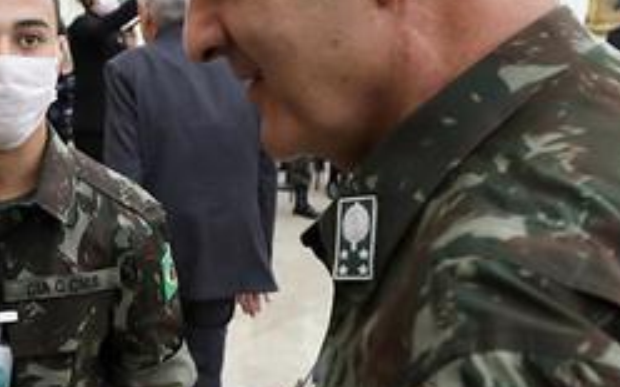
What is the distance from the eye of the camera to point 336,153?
2.51ft

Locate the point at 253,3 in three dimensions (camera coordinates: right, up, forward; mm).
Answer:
(-39, 130, 696)

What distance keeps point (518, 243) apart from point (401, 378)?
10cm

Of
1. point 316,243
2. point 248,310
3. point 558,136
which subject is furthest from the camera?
point 248,310

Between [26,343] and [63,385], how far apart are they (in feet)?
0.28

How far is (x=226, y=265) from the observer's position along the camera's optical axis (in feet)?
9.50

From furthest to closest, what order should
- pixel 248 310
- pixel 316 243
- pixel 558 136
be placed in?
pixel 248 310
pixel 316 243
pixel 558 136

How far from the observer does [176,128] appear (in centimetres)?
283

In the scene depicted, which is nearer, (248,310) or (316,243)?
(316,243)

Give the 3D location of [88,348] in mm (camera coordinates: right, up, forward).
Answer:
(-318, -223, 1450)

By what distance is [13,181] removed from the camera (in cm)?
147

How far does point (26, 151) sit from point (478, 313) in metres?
1.08

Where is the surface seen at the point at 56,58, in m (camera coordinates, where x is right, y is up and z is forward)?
(-0.41, 0.22, 1.63)

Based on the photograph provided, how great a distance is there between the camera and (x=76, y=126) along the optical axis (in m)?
5.04

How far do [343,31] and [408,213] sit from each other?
0.13 meters

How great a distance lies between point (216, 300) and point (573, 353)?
2.43m

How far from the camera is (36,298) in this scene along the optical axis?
1402 mm

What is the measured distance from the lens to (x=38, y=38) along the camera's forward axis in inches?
63.4

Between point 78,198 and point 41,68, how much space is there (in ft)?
0.83

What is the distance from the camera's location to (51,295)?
141 cm

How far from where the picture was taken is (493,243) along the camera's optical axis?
22.5 inches

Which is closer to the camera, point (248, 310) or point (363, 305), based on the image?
point (363, 305)
